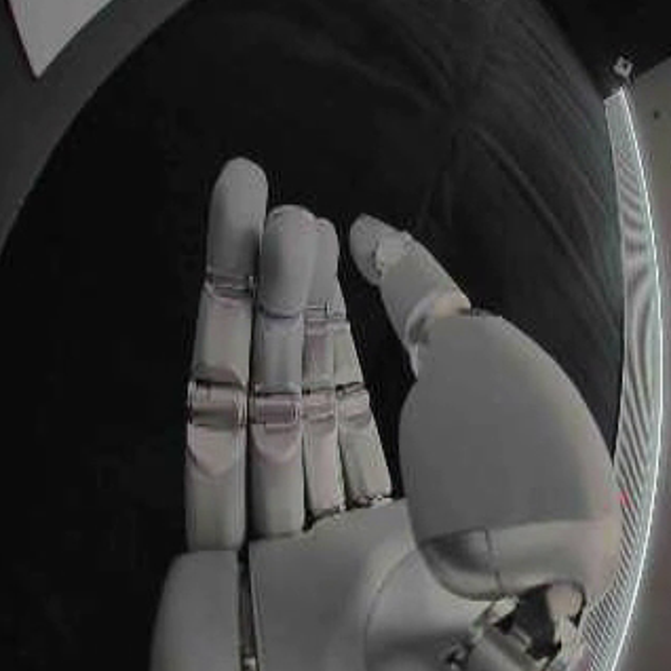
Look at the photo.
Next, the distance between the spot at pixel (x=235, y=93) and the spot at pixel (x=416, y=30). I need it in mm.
about 727 millimetres
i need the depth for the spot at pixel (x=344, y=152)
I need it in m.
about 0.677 metres
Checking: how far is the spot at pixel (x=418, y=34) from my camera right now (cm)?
about 81.1 centimetres
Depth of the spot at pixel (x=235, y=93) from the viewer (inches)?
about 23.3 inches
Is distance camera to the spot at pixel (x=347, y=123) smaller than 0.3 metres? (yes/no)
no
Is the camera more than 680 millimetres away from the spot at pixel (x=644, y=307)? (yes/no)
yes
